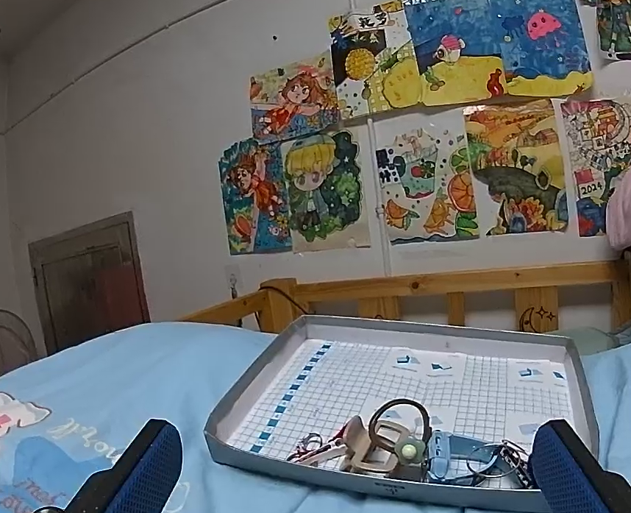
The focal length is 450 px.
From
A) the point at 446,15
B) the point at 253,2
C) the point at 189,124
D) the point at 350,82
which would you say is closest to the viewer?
the point at 446,15

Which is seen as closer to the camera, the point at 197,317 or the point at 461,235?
the point at 197,317

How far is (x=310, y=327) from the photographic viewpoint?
593 millimetres

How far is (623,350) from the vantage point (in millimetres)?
422

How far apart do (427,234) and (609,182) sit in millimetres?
536

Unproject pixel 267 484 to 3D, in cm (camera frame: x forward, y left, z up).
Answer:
(35.8, 4.5, -19.7)

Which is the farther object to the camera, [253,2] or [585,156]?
[253,2]

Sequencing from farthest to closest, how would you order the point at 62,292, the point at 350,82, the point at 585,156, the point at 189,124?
the point at 62,292 → the point at 189,124 → the point at 350,82 → the point at 585,156

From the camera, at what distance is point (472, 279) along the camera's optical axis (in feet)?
3.81

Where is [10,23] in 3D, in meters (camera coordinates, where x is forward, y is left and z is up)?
(1.849, 1.714, 1.334)

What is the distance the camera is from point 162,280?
1695 millimetres

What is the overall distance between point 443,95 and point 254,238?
0.75m

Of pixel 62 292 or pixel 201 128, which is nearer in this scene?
pixel 201 128

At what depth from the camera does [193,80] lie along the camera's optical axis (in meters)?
1.54

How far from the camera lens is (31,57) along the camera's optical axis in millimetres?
2044

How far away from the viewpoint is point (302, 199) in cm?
139.8

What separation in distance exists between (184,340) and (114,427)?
7.18 inches

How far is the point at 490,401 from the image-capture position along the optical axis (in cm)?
42.1

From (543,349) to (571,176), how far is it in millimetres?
781

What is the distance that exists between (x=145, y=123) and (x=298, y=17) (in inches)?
28.88

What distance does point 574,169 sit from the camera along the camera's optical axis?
105.1 cm

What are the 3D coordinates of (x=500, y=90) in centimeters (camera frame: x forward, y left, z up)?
(111.0, -49.4, 46.6)

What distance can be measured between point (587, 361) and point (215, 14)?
160.6cm
